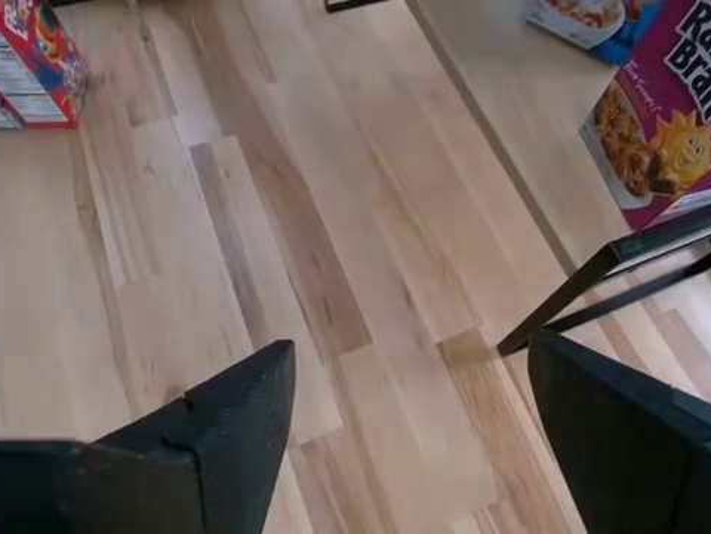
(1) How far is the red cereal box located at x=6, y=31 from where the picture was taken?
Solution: approx. 34.9 cm
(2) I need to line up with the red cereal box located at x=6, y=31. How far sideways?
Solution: left by 27.9 cm
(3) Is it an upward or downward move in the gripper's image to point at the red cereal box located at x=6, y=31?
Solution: up
